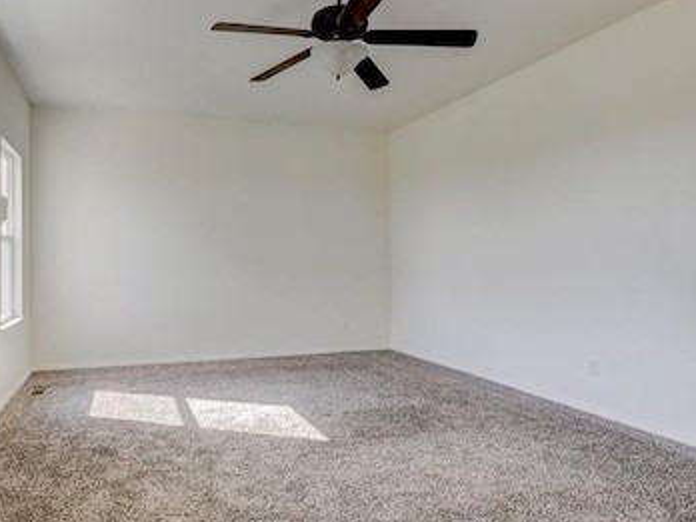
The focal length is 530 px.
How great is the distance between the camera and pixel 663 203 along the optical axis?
357 centimetres

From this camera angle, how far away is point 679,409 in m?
3.46

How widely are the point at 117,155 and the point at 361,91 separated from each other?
250 centimetres

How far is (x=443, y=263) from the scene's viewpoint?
560cm

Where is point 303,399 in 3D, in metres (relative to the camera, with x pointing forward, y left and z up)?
(4.06, 0.37, -1.06)

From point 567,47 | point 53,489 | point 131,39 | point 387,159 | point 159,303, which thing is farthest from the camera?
point 387,159

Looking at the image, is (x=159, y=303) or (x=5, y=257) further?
(x=159, y=303)

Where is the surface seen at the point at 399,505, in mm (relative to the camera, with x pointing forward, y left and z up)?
(2344, -203, -1060)

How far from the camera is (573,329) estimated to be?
4151mm

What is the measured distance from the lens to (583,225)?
4088 millimetres

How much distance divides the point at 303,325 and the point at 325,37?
12.4 ft

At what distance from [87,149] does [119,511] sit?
3976mm

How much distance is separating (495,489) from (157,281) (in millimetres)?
3920

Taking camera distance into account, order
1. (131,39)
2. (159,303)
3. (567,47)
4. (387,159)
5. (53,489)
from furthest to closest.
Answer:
(387,159), (159,303), (567,47), (131,39), (53,489)

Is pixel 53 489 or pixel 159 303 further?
pixel 159 303

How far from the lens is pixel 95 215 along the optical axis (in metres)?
5.03

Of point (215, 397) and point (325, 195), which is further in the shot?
point (325, 195)

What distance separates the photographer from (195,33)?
11.4 ft

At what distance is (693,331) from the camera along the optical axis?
11.1ft

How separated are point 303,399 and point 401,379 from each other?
1.15 metres

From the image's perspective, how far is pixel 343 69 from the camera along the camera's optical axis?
2986 millimetres

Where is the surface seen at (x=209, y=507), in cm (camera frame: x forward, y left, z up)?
(221, 61, -105)

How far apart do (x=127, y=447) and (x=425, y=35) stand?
2.72 metres
